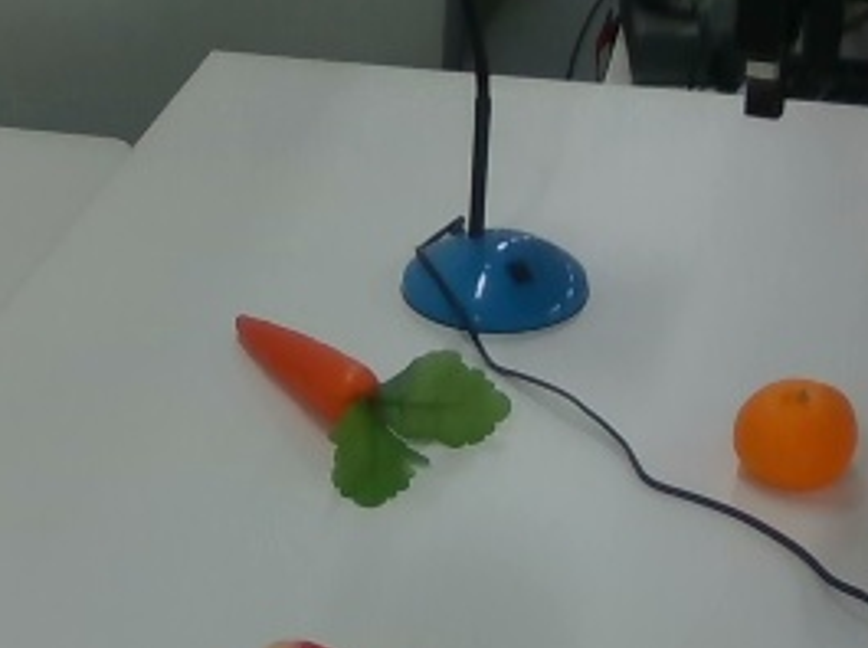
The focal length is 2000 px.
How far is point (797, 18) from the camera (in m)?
1.11
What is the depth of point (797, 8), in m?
1.10
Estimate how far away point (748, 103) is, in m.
1.13
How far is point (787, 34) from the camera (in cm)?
110.5
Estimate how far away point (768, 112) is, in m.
1.13
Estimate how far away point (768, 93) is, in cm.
112.5
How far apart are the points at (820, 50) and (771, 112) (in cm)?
9.8
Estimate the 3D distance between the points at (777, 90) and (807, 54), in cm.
9.5
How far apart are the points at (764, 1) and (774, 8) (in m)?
0.006
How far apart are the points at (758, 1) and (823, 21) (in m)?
0.12
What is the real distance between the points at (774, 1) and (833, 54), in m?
0.13
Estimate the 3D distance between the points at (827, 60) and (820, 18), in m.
0.03
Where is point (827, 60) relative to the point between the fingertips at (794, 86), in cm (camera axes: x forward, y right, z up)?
2.5, 2.7, 2.2
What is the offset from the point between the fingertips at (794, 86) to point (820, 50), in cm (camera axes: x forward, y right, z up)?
2.4, 2.3, 2.8
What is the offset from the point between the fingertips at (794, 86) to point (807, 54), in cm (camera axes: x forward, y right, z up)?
3.0, 1.7, 2.7
